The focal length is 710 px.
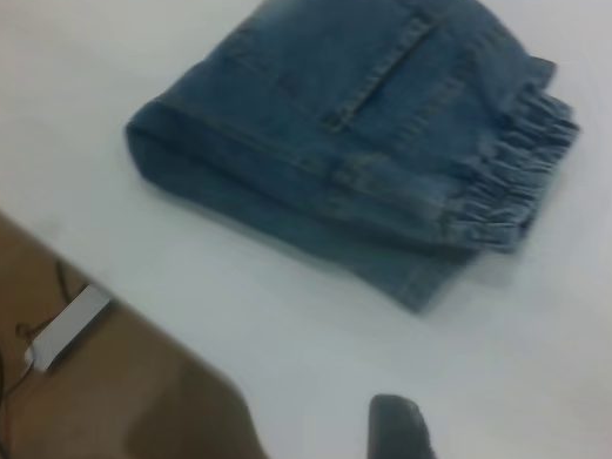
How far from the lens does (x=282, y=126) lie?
495mm

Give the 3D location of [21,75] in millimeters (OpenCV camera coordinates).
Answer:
(-235, -127, 589)

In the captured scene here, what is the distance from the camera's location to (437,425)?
41.0 centimetres

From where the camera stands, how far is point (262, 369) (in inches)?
16.99

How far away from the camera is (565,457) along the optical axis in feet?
1.31

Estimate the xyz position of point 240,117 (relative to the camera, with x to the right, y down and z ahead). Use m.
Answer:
(-0.047, -0.079, 0.508)

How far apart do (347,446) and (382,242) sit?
124mm

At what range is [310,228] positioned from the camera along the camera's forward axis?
1.547 feet

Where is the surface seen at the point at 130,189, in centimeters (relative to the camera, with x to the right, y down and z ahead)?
(-12.7, -2.9, 51.6)

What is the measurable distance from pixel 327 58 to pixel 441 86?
3.59 inches

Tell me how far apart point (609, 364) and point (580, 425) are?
0.141ft

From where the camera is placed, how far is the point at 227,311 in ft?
1.49

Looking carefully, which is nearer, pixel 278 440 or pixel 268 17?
pixel 278 440

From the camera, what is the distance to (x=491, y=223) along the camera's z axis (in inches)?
16.44

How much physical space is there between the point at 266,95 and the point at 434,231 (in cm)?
17.4

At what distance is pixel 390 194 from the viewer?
16.93 inches

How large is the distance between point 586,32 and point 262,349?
0.35 metres

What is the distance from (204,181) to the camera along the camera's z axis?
495mm

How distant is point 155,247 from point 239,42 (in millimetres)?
173

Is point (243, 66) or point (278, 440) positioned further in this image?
point (243, 66)
